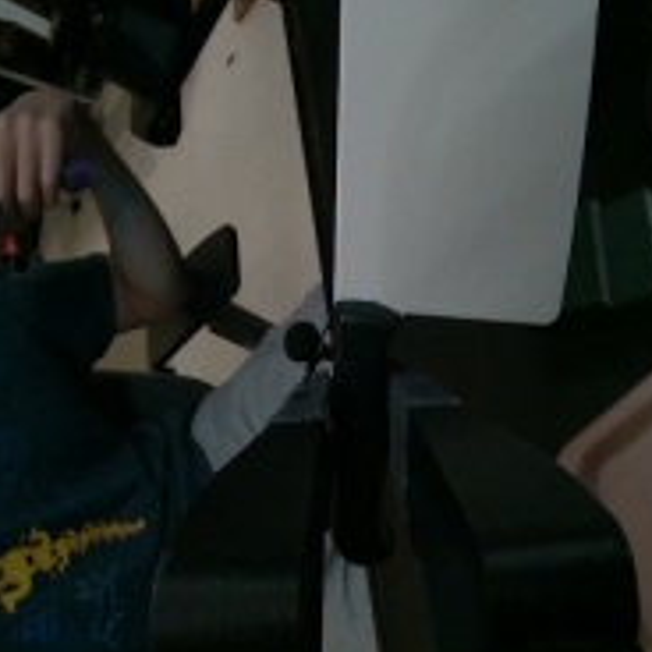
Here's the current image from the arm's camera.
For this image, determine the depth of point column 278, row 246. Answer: 60.1 inches.
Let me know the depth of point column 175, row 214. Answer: 82.6 inches.
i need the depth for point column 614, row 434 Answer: 9.8 inches.
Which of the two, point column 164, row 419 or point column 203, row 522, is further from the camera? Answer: Point column 164, row 419.
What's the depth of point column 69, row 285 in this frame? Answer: 26.3 inches.
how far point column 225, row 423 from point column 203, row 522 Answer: 24.4 inches.
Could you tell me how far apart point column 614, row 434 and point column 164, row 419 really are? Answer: 23.5 inches.
